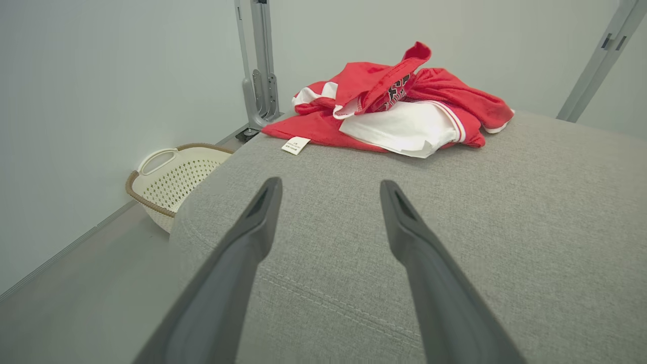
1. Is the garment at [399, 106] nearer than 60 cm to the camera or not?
yes
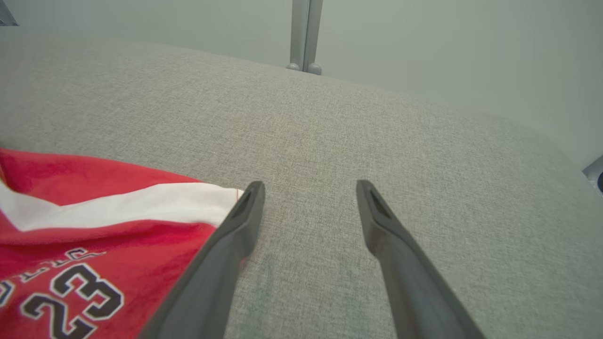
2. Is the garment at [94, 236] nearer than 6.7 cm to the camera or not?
no
